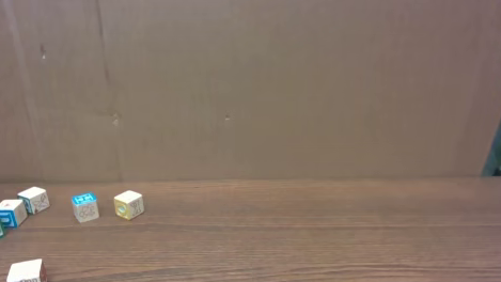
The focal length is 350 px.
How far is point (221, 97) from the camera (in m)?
0.58
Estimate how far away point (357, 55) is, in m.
0.55
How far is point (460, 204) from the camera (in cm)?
53.5
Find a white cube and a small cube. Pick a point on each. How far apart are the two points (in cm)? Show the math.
White cube: at (33, 196), depth ≈ 52.3 cm
Small cube: at (128, 203), depth ≈ 50.1 cm
Offset in the image plane ≈ 15.1 cm
Depth offset = 52.3 − 50.1 = 2.2 cm
Distance = √(offset in the image plane² + depth offset²) = √(15.1² + 2.2²) = 15.3 cm
